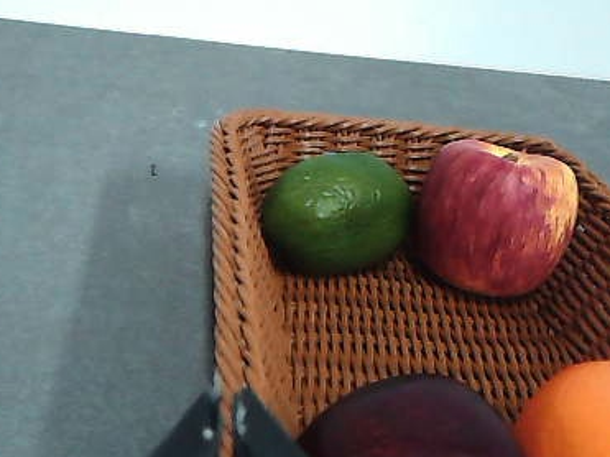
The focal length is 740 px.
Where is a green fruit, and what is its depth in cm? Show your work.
Pixel: (337, 209)
Opposite edges: (333, 153), (340, 271)
Size in pixels = sqrt((340 - 333)**2 + (271 - 153)**2) = 118 px
True size ~ 5.7 cm
Depth = focal length * true size / size in pixels = 740 * 5.7 / 118 = 35.7 cm
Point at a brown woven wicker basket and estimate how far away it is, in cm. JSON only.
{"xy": [301, 341], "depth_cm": 32.3}
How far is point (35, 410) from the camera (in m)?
0.29
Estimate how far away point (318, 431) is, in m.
0.22
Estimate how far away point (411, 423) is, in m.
0.20
